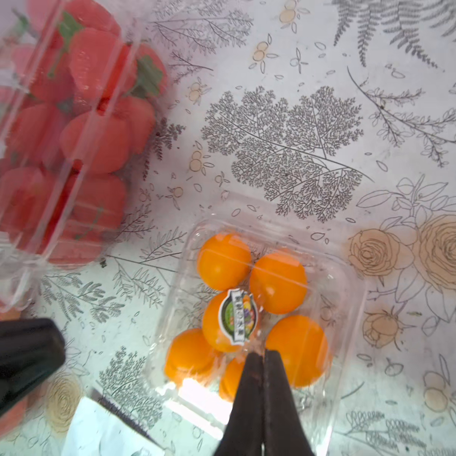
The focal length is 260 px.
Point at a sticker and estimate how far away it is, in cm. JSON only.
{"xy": [236, 311], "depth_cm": 12.9}
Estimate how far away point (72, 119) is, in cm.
17.3
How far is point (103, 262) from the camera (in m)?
0.21
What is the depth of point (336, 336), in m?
0.15
